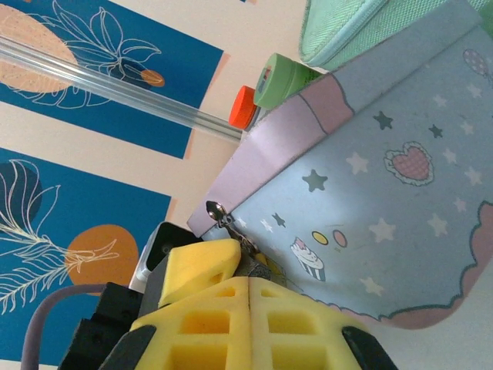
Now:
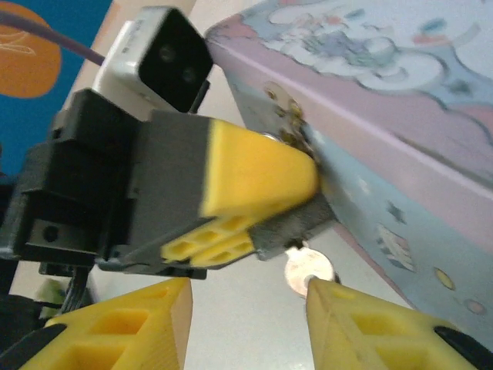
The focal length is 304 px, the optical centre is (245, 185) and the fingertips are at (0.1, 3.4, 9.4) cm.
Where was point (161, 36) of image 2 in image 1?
[158, 240]
